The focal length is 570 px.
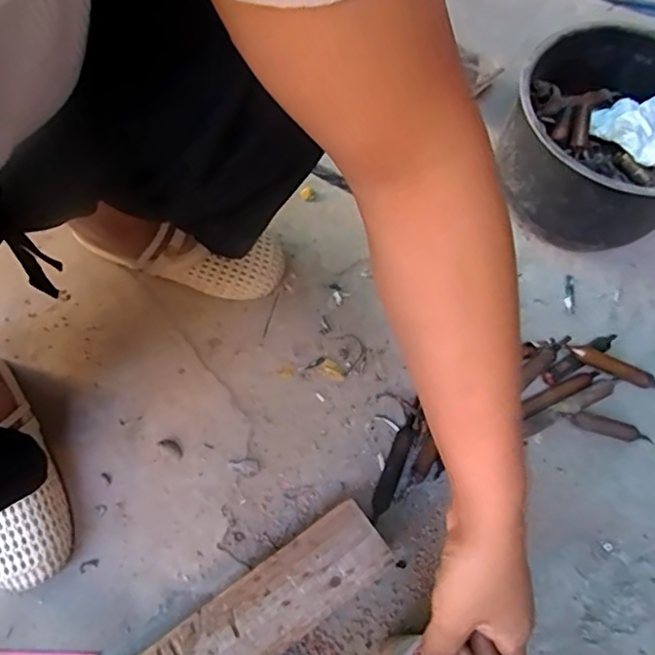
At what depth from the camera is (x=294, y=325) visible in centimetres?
65.0

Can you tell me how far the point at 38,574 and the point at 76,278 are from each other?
318mm

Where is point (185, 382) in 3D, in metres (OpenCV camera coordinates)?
(-0.155, 0.060, 0.605)

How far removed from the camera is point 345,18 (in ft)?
0.71

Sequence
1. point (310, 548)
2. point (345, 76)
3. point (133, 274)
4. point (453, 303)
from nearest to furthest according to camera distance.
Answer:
point (345, 76) < point (453, 303) < point (310, 548) < point (133, 274)

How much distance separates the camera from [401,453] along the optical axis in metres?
0.60

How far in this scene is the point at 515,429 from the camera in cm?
32.1

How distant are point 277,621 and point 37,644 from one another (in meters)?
0.23

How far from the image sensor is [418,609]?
55.0 centimetres

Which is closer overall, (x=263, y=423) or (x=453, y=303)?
(x=453, y=303)

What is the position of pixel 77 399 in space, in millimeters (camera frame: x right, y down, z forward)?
(-266, 76, 584)

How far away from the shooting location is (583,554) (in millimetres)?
592

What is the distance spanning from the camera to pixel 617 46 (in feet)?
2.27

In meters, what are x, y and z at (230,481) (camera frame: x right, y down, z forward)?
(-0.101, 0.159, 0.573)

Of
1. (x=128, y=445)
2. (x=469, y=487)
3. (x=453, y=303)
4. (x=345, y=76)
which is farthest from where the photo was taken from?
(x=128, y=445)

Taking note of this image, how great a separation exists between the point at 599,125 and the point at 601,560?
0.49m

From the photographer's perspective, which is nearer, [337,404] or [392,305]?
[392,305]

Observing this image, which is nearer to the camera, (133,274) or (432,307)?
(432,307)

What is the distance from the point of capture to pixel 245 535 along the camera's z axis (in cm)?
55.7

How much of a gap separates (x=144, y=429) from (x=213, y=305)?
16.1cm

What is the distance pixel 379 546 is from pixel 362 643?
11.2 centimetres

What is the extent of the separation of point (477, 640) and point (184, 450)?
33.2 cm

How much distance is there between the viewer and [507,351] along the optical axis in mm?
307
